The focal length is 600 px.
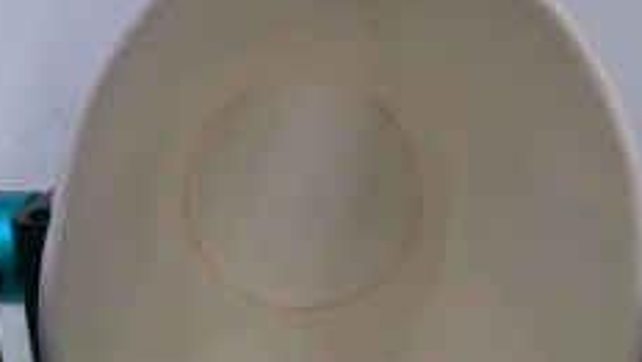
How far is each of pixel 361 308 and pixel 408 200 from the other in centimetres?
2.6

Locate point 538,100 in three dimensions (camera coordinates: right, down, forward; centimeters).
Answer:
(2.9, -1.1, 8.5)

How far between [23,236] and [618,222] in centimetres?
7.7

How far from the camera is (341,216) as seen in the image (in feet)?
0.450

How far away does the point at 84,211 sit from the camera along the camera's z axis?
7.5cm

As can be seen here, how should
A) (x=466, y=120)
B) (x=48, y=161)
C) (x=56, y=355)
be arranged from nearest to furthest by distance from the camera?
1. (x=56, y=355)
2. (x=466, y=120)
3. (x=48, y=161)

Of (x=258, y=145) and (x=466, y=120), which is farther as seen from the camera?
(x=258, y=145)

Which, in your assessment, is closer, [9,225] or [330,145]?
[9,225]

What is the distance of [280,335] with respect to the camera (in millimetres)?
124

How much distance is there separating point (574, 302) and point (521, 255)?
1.1 cm

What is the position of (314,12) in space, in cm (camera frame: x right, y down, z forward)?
(-0.1, -2.7, 9.5)

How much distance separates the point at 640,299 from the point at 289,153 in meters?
0.079

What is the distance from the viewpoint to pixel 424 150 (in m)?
0.127

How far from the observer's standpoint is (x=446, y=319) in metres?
0.106

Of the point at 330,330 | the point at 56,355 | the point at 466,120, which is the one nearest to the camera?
the point at 56,355

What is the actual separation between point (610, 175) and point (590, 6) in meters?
0.132

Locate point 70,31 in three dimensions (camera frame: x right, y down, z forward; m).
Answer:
(-0.078, -0.047, 0.178)

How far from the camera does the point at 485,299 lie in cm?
9.8

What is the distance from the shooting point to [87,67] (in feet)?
0.581

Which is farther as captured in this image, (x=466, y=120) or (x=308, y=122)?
(x=308, y=122)

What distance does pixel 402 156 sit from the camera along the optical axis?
0.450 feet

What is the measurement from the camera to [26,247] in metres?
0.078
